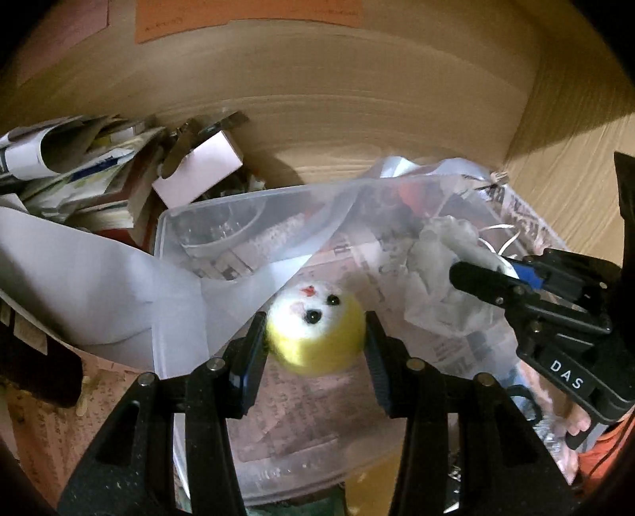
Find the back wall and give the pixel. (357, 79)
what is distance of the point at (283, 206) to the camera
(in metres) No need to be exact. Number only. 0.17
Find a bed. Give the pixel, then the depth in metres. No bed visible
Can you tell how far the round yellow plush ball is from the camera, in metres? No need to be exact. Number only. 0.09
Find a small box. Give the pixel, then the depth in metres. (199, 175), 0.16 m
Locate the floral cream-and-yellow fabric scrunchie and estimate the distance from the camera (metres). No floral cream-and-yellow fabric scrunchie in this image
